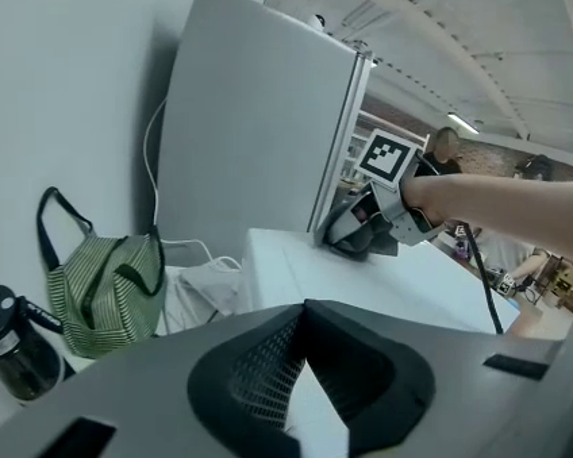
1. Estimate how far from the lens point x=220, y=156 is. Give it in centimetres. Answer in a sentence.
That's 53 cm.
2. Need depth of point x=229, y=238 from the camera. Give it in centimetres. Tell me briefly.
Depth: 65 cm.
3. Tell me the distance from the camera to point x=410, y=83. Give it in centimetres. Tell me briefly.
Around 261 cm.
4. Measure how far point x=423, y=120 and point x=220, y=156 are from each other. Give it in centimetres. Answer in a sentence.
My estimate is 459 cm.
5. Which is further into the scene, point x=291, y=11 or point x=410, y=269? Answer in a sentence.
Point x=291, y=11 is further away.
